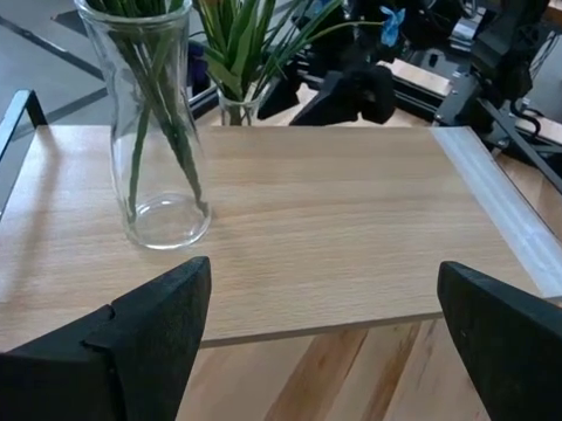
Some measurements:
(1) Could you estimate how far the surface at (253, 390) is from the camera? Answer in cm.
Solution: 33.6 centimeters
(2) Along the viewing direction, how far away is the surface at (251, 35)? Answer in cm.
Solution: 32.1 centimeters
(3) Measure the surface at (253, 390) to the surface at (251, 35), straight line. Answer in cm.
Solution: 30.8 centimeters
(4) How much distance separates the camera from the surface at (275, 363)? Answer in cm.
Solution: 35.4 centimeters
(5) Which is nearer to us in this shot, the surface at (27, 309) or the surface at (35, 28)?
Solution: the surface at (27, 309)
